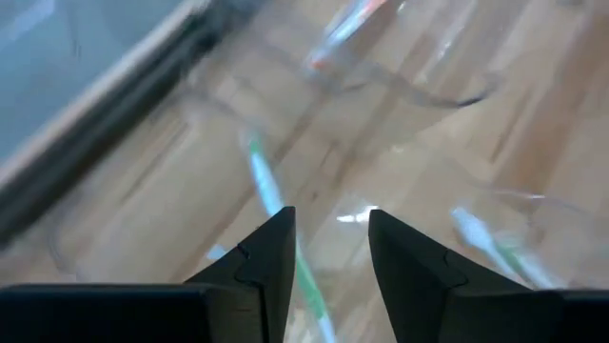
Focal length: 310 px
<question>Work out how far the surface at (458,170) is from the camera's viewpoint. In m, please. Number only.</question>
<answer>0.23</answer>
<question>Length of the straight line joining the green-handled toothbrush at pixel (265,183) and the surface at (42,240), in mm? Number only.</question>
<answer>136</answer>
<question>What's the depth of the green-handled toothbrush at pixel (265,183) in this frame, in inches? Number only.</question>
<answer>8</answer>
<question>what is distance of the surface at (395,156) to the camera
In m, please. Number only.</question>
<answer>0.23</answer>
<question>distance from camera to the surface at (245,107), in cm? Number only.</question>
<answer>22</answer>
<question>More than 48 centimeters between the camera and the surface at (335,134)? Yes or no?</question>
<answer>No</answer>
